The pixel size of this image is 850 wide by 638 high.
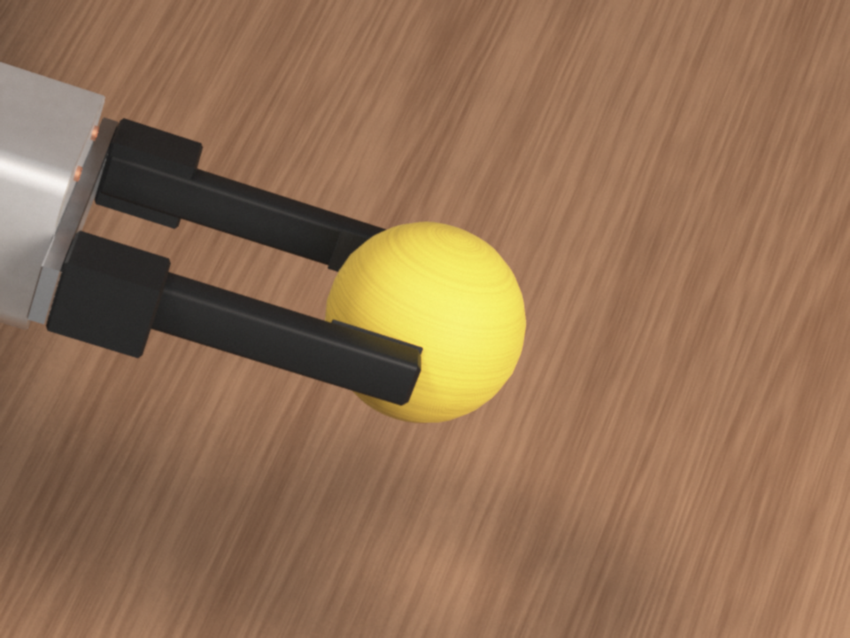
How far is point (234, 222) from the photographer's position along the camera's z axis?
2.196ft

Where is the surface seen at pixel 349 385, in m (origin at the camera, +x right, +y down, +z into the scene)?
(-0.023, 0.021, 0.605)

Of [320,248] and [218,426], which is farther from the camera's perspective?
[218,426]

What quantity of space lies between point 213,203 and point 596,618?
32.5 cm

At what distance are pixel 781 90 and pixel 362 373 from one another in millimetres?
502

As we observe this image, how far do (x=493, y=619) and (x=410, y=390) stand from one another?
312 mm

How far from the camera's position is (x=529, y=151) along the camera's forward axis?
1.02m

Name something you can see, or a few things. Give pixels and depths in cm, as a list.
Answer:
- ball (436, 313): 61.5 cm

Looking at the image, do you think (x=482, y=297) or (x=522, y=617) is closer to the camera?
(x=482, y=297)

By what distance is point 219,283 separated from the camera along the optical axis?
0.98 meters

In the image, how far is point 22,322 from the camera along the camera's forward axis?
60.6 cm

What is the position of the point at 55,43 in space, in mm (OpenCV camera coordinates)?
(-201, -149, 1059)

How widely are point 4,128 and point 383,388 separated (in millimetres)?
141

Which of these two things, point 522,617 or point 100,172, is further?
point 522,617

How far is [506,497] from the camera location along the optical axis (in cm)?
92.4

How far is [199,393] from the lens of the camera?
0.95 m

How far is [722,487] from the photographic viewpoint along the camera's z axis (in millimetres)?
925

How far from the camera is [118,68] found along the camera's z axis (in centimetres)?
105.1
